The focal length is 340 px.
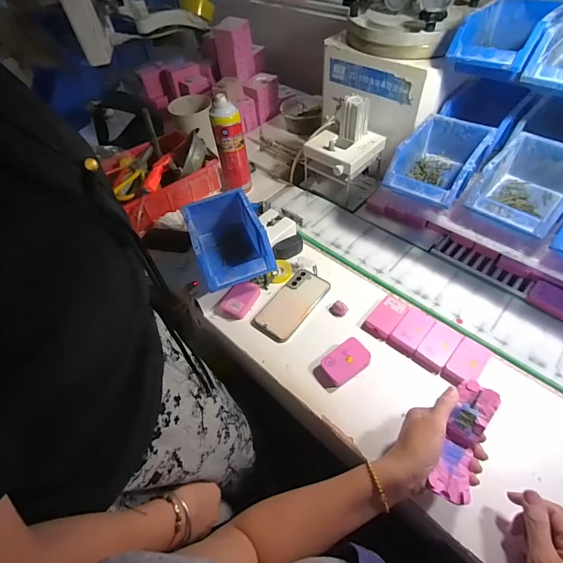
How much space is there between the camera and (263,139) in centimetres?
92.4

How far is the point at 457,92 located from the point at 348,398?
664 mm

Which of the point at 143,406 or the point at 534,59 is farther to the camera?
the point at 534,59

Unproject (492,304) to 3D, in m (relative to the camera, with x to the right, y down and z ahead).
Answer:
(0.351, 0.038, 0.565)

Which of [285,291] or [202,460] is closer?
[202,460]

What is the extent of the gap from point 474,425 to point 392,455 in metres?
0.104

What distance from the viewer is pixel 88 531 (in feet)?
0.889

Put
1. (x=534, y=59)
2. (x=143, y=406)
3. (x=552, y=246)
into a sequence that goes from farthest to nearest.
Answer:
(x=534, y=59) > (x=552, y=246) > (x=143, y=406)

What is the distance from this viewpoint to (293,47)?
1057mm

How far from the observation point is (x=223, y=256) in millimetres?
635

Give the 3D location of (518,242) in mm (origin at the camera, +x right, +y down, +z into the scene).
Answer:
(361, -59, 515)

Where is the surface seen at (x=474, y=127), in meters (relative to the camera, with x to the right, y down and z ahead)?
(0.339, -0.272, 0.597)

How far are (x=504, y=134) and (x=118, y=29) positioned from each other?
1.073 meters

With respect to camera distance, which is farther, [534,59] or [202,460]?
[534,59]

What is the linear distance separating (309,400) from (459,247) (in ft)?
1.377

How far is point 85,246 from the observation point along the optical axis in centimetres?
23.3

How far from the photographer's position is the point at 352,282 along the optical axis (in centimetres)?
64.3

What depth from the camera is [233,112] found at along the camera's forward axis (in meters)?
0.710

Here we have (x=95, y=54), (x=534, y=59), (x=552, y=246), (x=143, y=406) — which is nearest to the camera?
(x=143, y=406)

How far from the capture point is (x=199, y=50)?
1.118 m

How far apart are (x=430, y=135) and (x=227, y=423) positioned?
630 mm

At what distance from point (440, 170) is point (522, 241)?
20.4cm

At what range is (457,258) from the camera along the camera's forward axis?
65.2 centimetres
